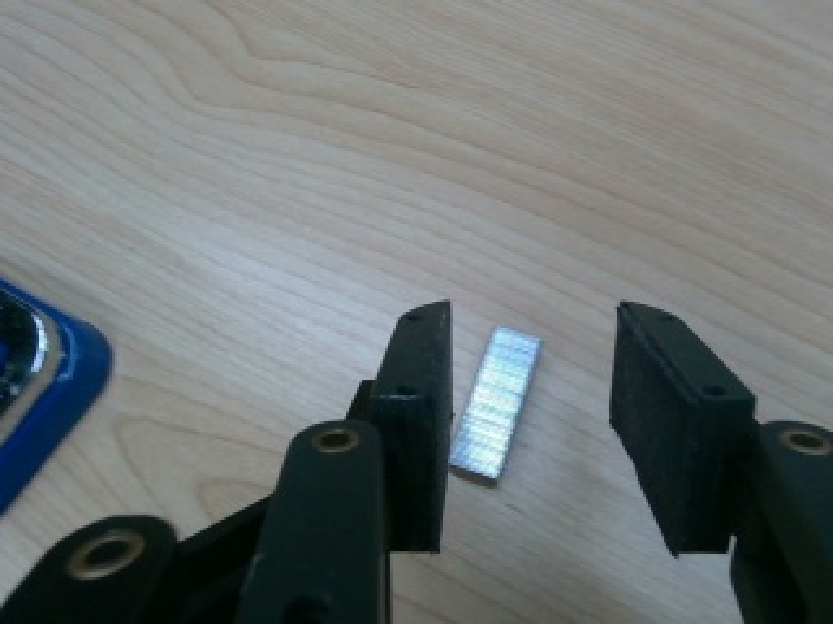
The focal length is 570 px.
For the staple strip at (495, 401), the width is 12 mm.
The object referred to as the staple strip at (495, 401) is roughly 35 mm long.
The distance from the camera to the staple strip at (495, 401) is 132 mm.
